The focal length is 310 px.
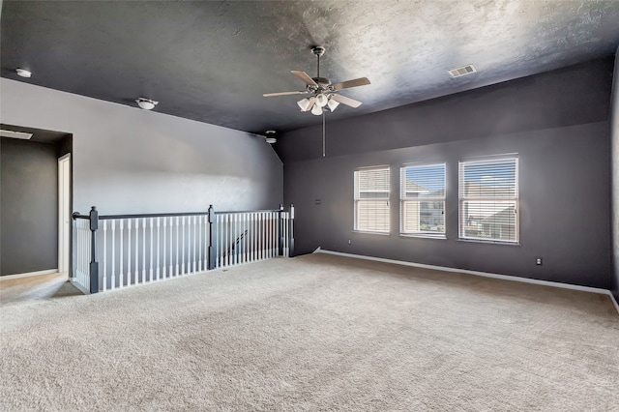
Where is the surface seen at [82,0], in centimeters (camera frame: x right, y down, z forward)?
(-197, -179, 268)

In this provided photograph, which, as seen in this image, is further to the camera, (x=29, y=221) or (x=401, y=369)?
(x=29, y=221)

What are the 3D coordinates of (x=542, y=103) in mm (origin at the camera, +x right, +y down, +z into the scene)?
(3410, -1496, 4512)

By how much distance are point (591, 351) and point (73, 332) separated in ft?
16.0

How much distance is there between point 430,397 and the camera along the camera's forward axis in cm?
207

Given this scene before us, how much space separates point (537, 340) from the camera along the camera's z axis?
2.91 m

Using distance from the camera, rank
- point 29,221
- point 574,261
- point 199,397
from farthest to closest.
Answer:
point 29,221 > point 574,261 > point 199,397

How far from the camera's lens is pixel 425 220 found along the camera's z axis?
6266 millimetres

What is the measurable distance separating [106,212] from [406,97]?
5552 mm

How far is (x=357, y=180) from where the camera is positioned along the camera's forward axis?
24.0 ft

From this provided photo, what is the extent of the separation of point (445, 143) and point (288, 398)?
5.24 m

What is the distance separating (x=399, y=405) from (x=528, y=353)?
1475 mm

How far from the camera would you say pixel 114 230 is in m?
5.01

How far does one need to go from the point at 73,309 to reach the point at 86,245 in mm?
1288

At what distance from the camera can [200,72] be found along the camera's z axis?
417cm

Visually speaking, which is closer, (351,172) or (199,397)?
(199,397)

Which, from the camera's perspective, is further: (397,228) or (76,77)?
(397,228)

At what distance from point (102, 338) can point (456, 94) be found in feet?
19.1

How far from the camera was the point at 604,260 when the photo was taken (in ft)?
14.4

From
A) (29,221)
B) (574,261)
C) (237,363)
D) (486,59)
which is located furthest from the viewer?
(29,221)

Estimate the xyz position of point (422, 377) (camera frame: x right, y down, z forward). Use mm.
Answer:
(844, 1287, 2307)

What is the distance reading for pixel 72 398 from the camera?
2059 mm

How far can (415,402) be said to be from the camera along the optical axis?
2.02 meters
